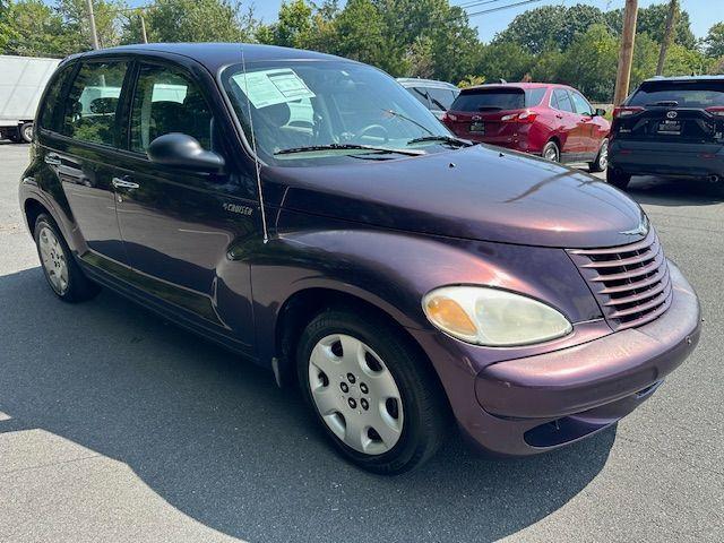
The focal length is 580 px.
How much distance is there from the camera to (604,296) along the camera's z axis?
7.16 ft

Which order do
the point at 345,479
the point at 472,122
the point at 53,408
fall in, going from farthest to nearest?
the point at 472,122, the point at 53,408, the point at 345,479

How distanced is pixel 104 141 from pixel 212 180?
118cm

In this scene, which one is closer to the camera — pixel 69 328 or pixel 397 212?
pixel 397 212

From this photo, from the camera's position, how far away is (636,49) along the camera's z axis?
5653 centimetres

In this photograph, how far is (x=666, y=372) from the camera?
228cm

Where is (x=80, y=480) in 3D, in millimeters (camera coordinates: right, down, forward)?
(-1211, 899, 2506)

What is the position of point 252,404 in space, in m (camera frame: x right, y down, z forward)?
(-0.58, 0.70, 3.07)

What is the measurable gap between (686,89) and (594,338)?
734 centimetres

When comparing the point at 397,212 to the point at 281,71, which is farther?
the point at 281,71

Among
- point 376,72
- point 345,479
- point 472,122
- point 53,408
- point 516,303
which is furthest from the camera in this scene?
point 472,122

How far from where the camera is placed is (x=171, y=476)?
2.51 m

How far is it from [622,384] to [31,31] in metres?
65.8

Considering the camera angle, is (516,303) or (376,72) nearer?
(516,303)

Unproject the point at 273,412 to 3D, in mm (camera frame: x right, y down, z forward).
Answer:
(-456, 724, 2988)

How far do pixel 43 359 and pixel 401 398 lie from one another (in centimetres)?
254

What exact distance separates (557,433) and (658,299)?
742 mm

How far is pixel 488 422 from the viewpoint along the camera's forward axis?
6.72ft

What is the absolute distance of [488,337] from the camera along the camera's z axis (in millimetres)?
2014

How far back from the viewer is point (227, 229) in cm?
276

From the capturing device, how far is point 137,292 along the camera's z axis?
3514mm

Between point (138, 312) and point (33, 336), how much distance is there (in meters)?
0.70

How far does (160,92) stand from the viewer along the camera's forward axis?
10.6 feet
